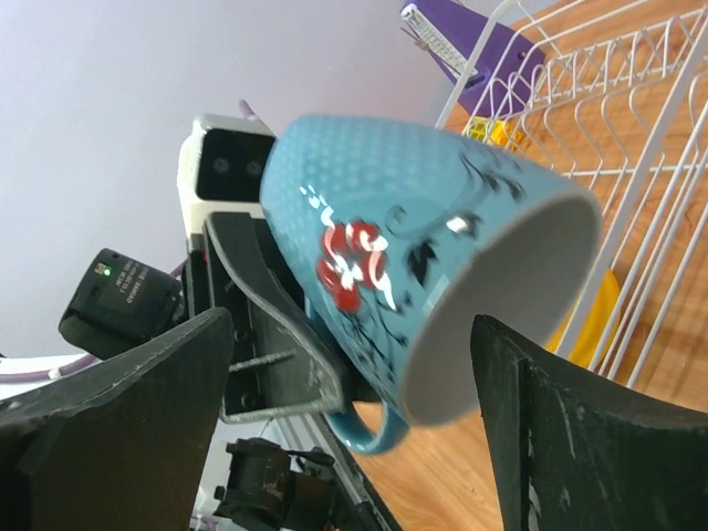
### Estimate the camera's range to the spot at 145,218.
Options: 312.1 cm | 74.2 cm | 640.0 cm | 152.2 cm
74.2 cm

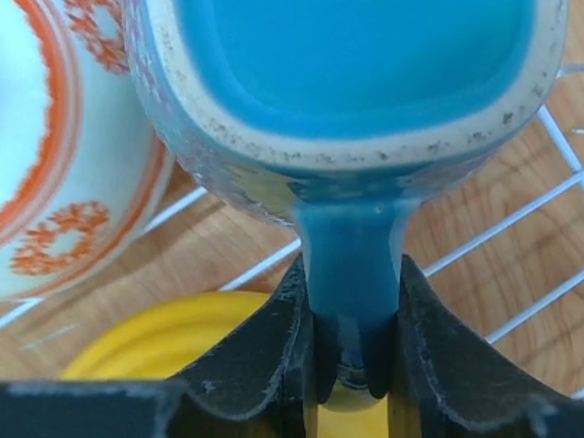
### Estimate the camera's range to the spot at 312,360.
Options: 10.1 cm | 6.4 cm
10.1 cm

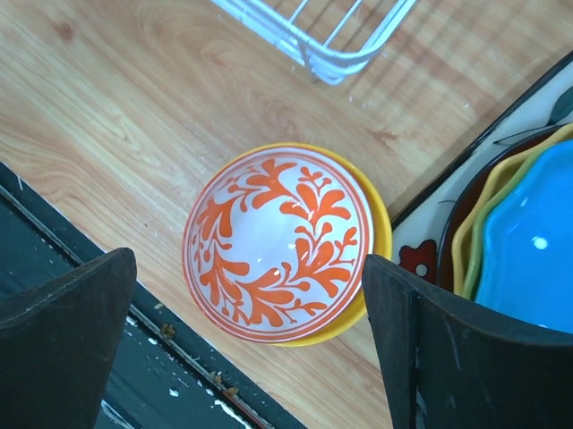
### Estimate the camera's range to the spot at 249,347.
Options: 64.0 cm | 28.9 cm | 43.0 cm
28.9 cm

